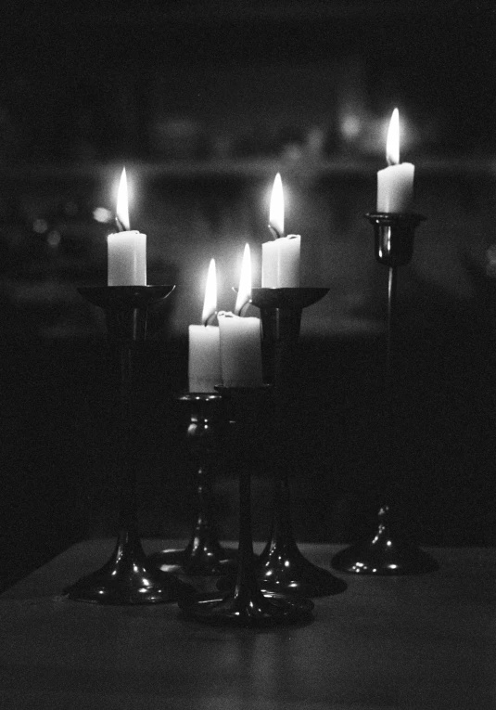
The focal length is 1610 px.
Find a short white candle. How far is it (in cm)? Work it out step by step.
Pixel: (205, 342)
Edges: (201, 391), (212, 259)
Apparent size = √((212 − 201)² + (391 − 259)²) = 132 px
True size ≈ 7.8 cm
Distance from the camera = focal length × true size ÷ apparent size = 1610 × 7.8 ÷ 132 = 95.1 cm
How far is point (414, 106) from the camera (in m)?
1.113
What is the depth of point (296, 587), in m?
0.915
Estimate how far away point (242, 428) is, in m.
0.821
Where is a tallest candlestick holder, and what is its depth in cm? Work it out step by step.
Pixel: (385, 538)
Edges: (382, 574), (393, 215)
Apparent size = √((393 − 382)² + (574 − 215)²) = 359 px
True size ≈ 21.9 cm
Distance from the camera = focal length × true size ÷ apparent size = 1610 × 21.9 ÷ 359 = 98.2 cm
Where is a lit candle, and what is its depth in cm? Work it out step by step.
Pixel: (242, 339)
Edges: (240, 385), (246, 246)
Apparent size = √((246 − 240)² + (385 − 246)²) = 139 px
True size ≈ 7.1 cm
Distance from the camera = focal length × true size ÷ apparent size = 1610 × 7.1 ÷ 139 = 82.2 cm
